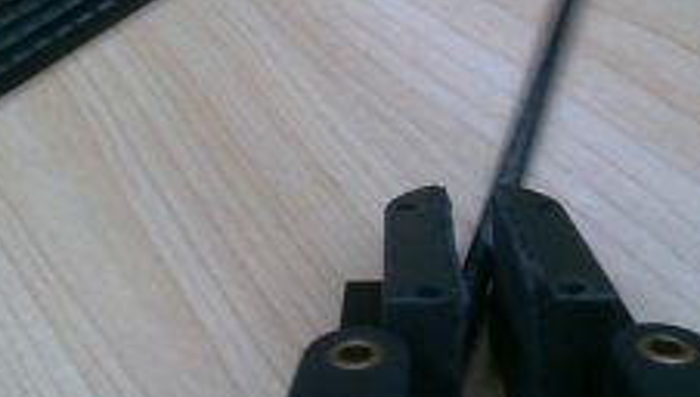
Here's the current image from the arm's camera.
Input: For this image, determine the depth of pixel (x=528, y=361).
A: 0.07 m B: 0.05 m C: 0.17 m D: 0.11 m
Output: A
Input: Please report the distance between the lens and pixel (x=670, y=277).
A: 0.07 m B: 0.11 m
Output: B
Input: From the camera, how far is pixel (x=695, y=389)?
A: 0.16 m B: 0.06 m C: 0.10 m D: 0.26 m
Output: B
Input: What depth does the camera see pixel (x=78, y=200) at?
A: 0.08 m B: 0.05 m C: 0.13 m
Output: C
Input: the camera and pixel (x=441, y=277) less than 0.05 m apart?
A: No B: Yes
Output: A
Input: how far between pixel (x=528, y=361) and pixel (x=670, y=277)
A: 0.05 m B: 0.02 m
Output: A
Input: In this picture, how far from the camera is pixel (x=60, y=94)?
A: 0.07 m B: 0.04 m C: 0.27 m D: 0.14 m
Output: D
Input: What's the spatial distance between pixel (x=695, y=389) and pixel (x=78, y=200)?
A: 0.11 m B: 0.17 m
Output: A
